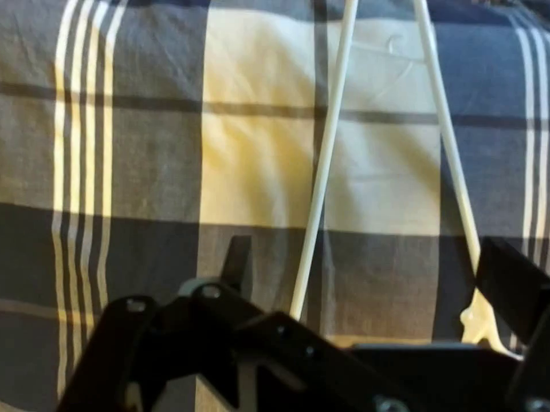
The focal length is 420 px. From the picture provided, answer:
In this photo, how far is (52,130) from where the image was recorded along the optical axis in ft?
0.91

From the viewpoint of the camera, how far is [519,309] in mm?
130

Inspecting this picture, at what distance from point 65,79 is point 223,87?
0.10 metres

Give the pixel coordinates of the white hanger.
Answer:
(450, 143)

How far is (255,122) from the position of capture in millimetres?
271

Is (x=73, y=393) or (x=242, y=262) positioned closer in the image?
(x=73, y=393)

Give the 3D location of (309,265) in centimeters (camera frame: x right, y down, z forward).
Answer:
(2.2, 3.9, 27.1)

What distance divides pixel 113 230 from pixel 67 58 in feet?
0.38

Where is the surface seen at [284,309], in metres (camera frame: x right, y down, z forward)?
(0.006, 0.069, 0.277)

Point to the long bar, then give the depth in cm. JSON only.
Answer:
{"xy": [323, 159], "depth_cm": 26.3}

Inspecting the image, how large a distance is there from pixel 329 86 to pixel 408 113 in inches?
2.09

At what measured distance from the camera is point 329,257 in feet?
0.89

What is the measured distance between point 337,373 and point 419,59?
0.25m

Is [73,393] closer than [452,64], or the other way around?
[73,393]

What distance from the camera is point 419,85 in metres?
0.27

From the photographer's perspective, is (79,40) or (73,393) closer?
(73,393)

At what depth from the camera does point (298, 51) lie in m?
0.28

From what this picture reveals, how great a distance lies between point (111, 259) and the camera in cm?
28.1

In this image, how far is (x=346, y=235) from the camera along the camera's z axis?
0.27 meters
